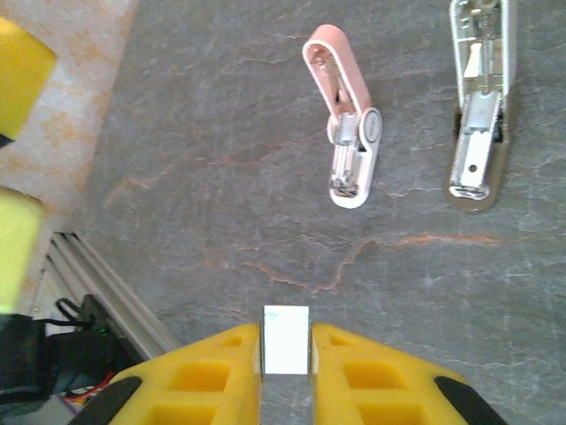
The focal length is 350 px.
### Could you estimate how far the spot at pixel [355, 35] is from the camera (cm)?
~26.0 centimeters

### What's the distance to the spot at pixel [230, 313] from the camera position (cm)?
~30.1 centimeters

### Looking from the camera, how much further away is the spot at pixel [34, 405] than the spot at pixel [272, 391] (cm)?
~7.8 centimeters

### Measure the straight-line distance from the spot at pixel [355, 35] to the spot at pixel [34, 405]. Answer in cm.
~44.8 centimeters

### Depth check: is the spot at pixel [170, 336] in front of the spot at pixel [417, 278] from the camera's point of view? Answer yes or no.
no

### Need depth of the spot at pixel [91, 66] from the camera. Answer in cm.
~58.7 centimeters

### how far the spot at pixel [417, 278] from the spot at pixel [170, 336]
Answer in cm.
~26.1 centimeters

